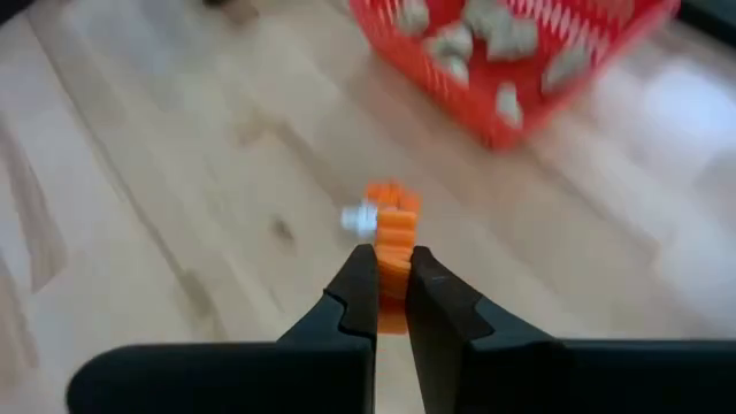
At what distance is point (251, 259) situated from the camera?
9.33 inches

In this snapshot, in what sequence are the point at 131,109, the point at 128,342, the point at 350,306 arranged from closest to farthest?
the point at 350,306 → the point at 128,342 → the point at 131,109

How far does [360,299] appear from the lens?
7.3cm

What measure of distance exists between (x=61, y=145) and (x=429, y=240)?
30.1cm

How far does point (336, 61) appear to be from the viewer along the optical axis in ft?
0.914

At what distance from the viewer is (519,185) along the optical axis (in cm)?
22.3

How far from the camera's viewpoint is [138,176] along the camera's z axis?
0.902ft

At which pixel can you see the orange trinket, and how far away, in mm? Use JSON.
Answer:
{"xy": [393, 236], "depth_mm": 110}

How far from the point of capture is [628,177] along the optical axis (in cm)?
21.3

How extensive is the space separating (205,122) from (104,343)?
0.163m

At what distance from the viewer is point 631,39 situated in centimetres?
18.0

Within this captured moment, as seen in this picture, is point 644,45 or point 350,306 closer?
point 350,306

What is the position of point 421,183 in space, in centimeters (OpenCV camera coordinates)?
(3.4, -1.4, 23.4)

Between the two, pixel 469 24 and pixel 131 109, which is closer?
pixel 469 24

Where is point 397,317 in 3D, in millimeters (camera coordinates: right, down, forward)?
(8, 30, 101)

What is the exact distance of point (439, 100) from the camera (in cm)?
23.6

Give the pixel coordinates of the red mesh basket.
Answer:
(518,58)

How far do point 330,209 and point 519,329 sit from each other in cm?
18.3

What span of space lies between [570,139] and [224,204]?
0.225m
